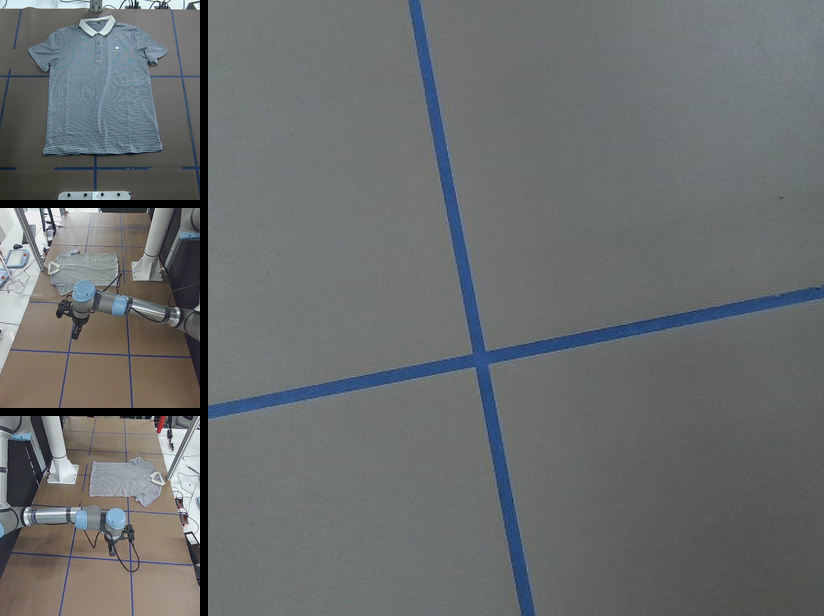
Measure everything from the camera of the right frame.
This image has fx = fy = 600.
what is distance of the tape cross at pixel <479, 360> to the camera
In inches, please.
18.1
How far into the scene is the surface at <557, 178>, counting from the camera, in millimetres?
483
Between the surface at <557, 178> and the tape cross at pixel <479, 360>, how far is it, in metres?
0.160
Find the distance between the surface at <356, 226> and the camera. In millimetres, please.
479
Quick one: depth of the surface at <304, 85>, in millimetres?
500
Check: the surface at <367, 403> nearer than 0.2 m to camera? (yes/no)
no
